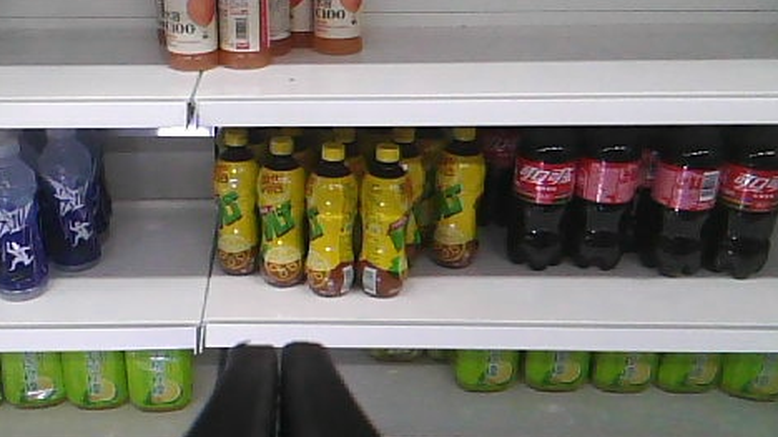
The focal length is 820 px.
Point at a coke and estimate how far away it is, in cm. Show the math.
Pixel: (546, 165)
Endpoints: (514, 195), (567, 200)
Size in pixels = √((567 - 514)² + (200 - 195)²) = 53 px
Physical size ≈ 6.7 cm
Depth = focal length · physical size / size in pixels = 820 · 6.7 / 53 = 103.7 cm
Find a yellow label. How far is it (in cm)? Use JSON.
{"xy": [461, 173], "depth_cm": 108.3}
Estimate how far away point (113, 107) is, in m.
0.91
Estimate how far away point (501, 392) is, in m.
1.28
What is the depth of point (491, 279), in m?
1.11
